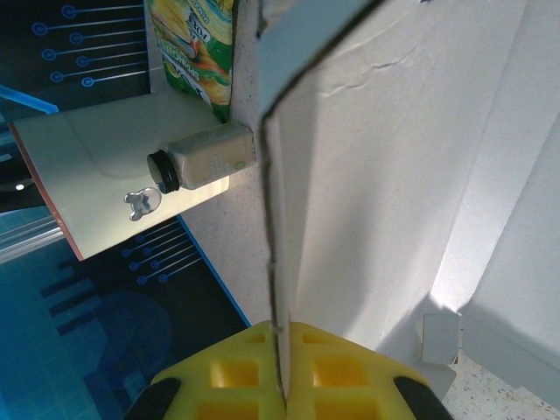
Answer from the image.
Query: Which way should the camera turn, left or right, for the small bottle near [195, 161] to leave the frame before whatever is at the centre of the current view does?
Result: Right
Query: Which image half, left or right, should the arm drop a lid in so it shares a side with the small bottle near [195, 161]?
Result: Left
